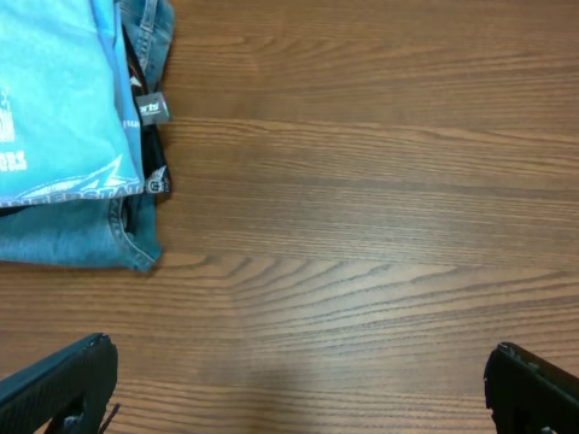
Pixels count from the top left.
[INFO] farther from camera (the spot at (474,221) vs the T-shirt at (15,110)): the spot at (474,221)
[INFO] 3D dist the T-shirt at (15,110) to the spot at (28,40): 55 millimetres
[INFO] the spot at (346,265) depth (from camera): 391 millimetres
[INFO] the spot at (31,236) vs the spot at (531,194) closest: the spot at (31,236)
[INFO] the spot at (28,40) observed depth: 294 millimetres
[INFO] the spot at (237,259) depth from viewpoint: 395 millimetres
[INFO] the spot at (31,236) distance from the spot at (237,259): 181 millimetres
[INFO] depth at the spot at (380,285): 384 millimetres
